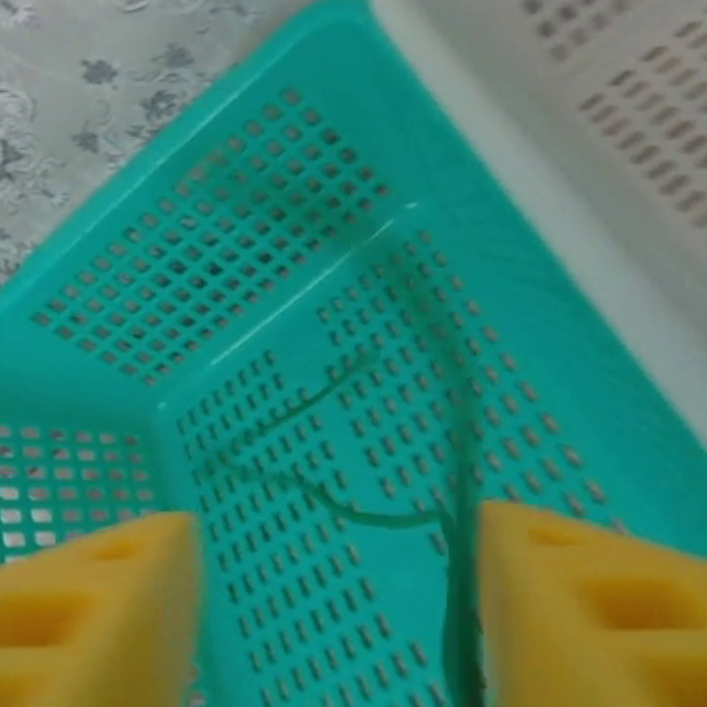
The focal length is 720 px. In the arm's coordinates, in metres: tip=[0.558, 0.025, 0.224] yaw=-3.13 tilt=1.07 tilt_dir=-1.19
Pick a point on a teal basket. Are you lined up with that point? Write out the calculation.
Teal basket: pixel (100, 287)
Spot straight below the gripper: (656, 616)
Gap right in the picture: about -0.196 m
Gap up in the picture: about 0.145 m
Picture right, in the arm's axes = (cos(yaw), sin(yaw)) = (cos(-3.13), sin(-3.13)) = (-1.000, -0.012)
Picture up, in the arm's axes = (-sin(yaw), cos(yaw)) = (0.012, -1.000)
Move = gap right * picture right + gap up * picture up = -0.196 * (-1.000, -0.012) + 0.145 * (0.012, -1.000) = (0.198, -0.143) m
Goal = tip + move = (0.558, 0.025) + (0.198, -0.143) = (0.756, -0.118) m
Length of the move = sqrt(0.198^2 + (-0.143)^2) = 0.244 m
Lined up (within 0.02 m)? 0.244 >= 0.02, so no
